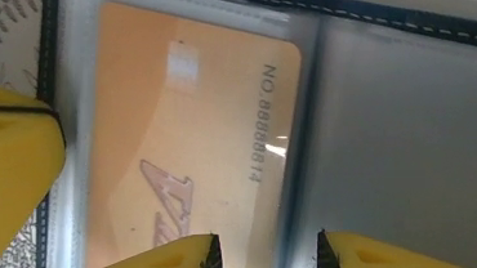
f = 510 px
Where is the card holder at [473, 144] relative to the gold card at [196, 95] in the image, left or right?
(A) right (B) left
A
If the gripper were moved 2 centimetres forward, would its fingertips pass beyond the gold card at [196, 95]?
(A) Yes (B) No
B
